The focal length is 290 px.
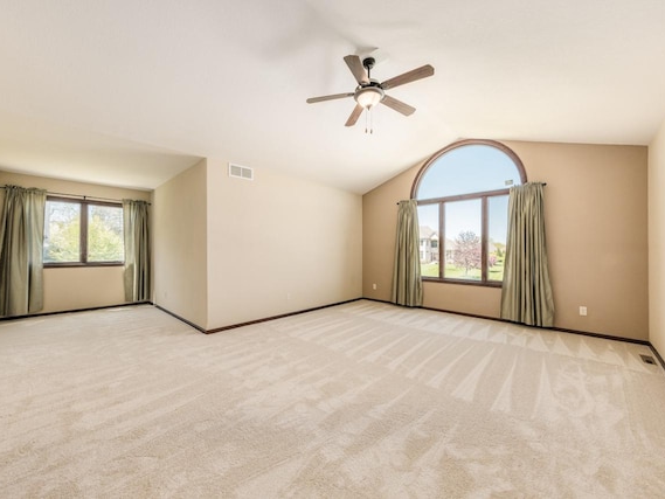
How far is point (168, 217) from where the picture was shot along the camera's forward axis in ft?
17.3

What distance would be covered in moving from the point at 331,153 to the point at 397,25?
2443mm

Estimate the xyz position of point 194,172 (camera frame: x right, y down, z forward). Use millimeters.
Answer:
(-2162, -1203, 4428)

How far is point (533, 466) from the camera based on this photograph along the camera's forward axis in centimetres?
166

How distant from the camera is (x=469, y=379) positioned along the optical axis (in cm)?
278

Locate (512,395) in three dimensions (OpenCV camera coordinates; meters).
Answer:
(1.51, 1.23, 2.47)

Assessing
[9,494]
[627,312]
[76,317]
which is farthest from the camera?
[76,317]

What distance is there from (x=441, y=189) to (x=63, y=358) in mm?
6181

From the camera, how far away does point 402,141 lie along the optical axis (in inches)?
188

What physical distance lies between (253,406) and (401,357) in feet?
5.81

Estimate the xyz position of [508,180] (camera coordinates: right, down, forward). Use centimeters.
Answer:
(296, -116, 493)

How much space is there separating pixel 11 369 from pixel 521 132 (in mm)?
6776

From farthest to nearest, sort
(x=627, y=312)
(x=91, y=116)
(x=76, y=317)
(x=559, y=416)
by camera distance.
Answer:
(x=76, y=317) > (x=627, y=312) > (x=91, y=116) > (x=559, y=416)

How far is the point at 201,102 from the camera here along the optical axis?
299cm

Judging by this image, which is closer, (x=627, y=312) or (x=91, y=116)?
(x=91, y=116)

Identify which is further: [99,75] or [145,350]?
[145,350]

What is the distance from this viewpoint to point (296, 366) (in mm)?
2972

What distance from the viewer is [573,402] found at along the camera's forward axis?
2.36m

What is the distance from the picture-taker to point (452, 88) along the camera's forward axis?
323cm

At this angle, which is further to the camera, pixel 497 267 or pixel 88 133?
pixel 497 267

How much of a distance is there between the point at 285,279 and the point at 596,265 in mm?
4692

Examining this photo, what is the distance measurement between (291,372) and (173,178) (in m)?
4.16

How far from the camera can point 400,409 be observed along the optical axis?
223 cm
